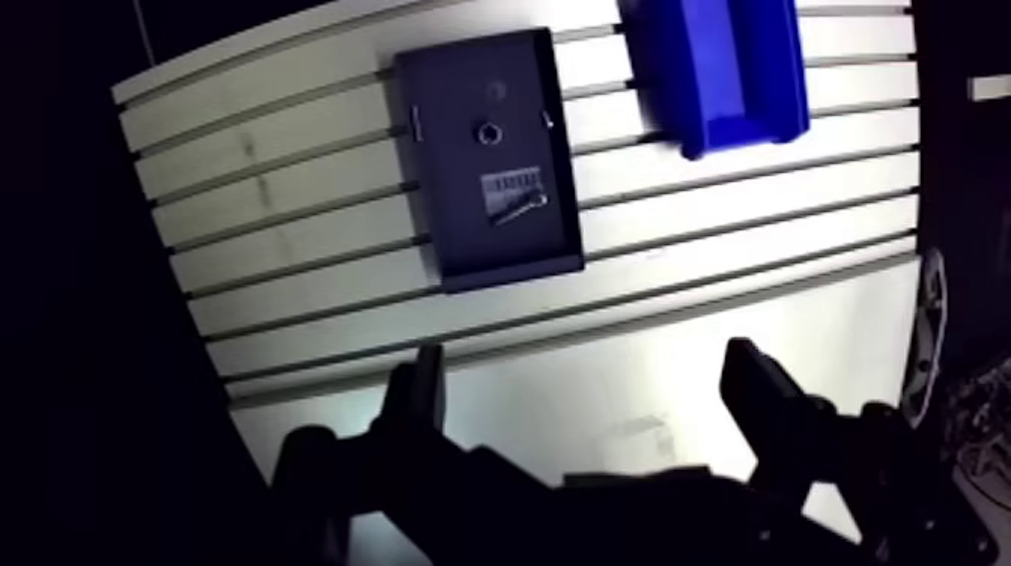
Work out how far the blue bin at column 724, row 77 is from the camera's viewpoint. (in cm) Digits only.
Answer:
46.1
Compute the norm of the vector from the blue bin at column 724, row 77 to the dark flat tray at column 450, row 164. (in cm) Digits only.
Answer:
25.8
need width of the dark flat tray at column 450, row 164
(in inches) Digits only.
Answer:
5.6
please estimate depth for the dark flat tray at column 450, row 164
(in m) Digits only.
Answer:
0.481
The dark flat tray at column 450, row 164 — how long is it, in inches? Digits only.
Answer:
8.3
